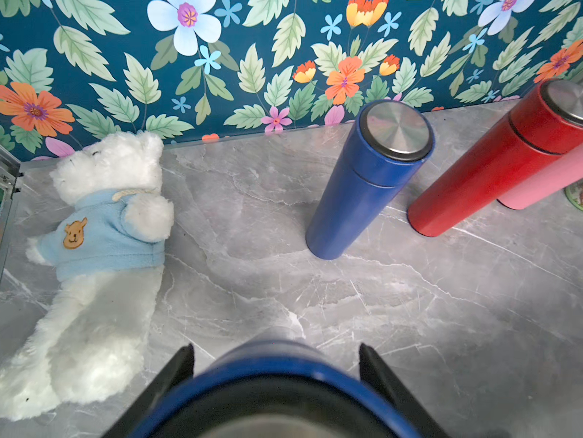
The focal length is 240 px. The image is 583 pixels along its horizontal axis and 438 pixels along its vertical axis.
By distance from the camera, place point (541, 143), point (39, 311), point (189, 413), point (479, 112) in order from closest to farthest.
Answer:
point (189, 413) < point (541, 143) < point (39, 311) < point (479, 112)

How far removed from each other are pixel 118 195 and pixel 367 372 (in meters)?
0.300

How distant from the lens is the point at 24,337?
28.3 cm

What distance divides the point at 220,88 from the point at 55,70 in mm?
216

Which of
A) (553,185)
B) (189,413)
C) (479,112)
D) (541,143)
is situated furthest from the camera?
(479,112)

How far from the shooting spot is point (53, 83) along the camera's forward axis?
0.320 meters

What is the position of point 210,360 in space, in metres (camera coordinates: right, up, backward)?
(-0.102, -0.165, -0.299)

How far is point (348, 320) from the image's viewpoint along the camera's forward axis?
339 millimetres

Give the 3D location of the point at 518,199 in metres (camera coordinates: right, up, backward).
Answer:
(0.386, 0.032, -0.435)

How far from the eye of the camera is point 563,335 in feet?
1.203

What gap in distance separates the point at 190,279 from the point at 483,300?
43.0 centimetres

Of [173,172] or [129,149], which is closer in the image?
[129,149]

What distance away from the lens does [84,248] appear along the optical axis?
246 mm

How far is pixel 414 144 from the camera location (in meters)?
0.193

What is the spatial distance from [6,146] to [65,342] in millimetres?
393

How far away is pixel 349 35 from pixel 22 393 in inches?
22.36

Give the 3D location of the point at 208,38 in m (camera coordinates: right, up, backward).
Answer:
(-0.117, 0.236, -0.337)

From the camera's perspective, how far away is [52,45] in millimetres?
289

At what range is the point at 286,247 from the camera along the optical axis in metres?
0.377

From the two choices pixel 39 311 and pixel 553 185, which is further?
pixel 553 185

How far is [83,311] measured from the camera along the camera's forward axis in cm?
21.2

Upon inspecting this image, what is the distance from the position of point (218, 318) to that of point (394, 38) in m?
0.496

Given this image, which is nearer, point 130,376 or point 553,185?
point 130,376
